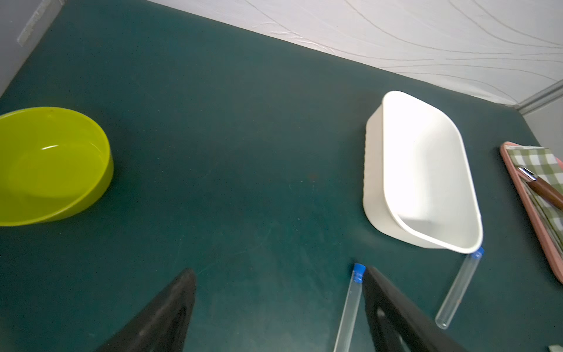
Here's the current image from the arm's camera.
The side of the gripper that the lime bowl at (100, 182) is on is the left.
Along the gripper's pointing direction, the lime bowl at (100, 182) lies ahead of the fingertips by 0.11 meters.
